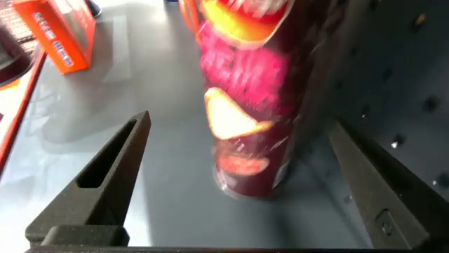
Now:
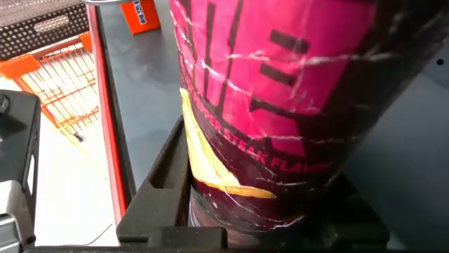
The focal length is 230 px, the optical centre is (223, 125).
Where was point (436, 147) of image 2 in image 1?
[270, 218]
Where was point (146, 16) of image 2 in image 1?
[72, 58]
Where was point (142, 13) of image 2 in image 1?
[67, 56]
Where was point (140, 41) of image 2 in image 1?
[69, 80]
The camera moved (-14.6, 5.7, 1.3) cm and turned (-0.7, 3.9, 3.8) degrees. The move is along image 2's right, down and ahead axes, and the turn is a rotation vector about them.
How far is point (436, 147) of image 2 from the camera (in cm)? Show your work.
Match in image 1: (270, 218)
Lens distortion: small
Corrected for the turn = (270, 218) rotated by (0.7, -3.9, -3.8) degrees = (260, 211)
Disparity in x = 260 - 436 = -176 px
Pixels from centre = 260 - 223 = 37 px
Depth = (focal length * move right - pixels from centre * move ahead) / disparity = (230 * (-14.6) - 37 * 1.3) / (-176) = (-3358 - 48.1) / (-176) = -3406.1 / (-176) = 19.4 cm
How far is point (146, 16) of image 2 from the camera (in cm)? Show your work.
Match in image 1: (72, 58)
Lens distortion: small
Corrected for the turn = (72, 58) rotated by (0.7, -3.9, -3.8) degrees = (43, 63)
Disparity in x = 43 - 146 = -103 px
Pixels from centre = 43 - 223 = -180 px
Depth = (focal length * move right - pixels from centre * move ahead) / disparity = (230 * (-14.6) - (-180) * 1.3) / (-103) = (-3358 - (-234)) / (-103) = -3124 / (-103) = 30.3 cm
